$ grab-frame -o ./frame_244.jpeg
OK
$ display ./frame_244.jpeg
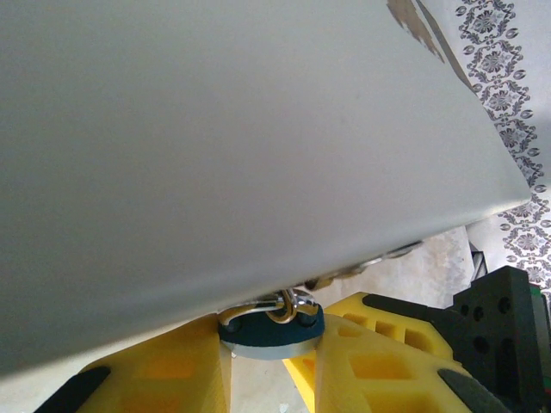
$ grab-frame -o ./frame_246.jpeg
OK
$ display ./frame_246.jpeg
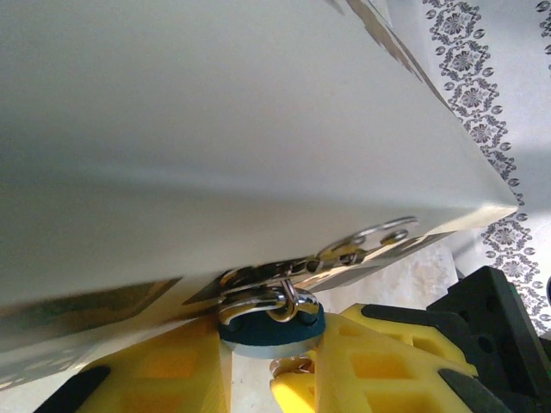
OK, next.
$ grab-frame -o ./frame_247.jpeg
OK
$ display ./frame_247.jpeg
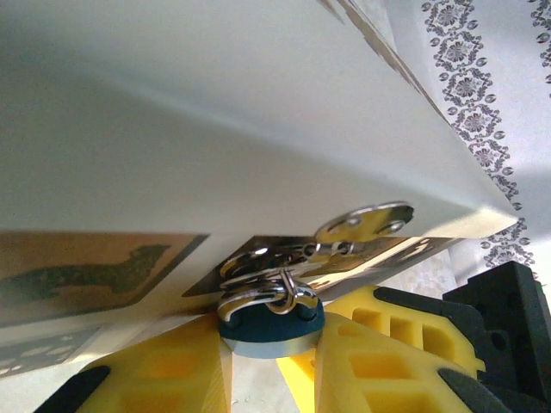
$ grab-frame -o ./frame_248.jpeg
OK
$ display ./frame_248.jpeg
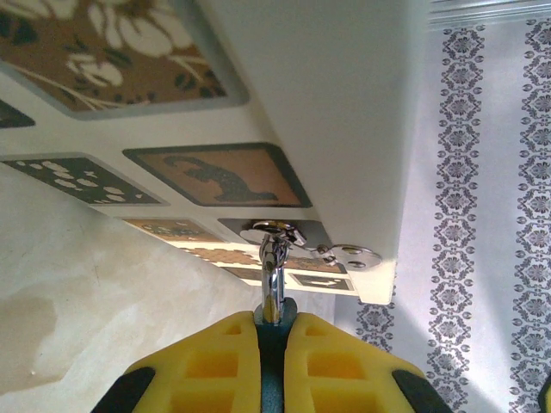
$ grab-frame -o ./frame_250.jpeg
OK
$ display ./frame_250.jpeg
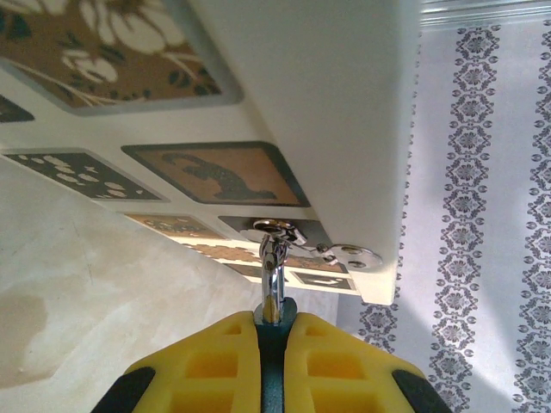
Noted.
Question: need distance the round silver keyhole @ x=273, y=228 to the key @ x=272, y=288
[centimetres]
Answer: about 1.5 cm

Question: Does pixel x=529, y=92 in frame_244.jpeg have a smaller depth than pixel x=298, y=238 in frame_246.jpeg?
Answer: nope

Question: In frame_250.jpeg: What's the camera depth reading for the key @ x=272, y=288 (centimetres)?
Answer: about 8.5 cm

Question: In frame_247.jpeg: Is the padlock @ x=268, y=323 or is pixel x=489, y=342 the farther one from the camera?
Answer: pixel x=489, y=342

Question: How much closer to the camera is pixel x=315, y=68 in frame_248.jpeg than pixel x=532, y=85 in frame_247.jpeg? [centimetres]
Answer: 46.2 cm

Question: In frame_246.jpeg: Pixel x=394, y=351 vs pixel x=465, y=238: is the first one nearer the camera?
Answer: yep

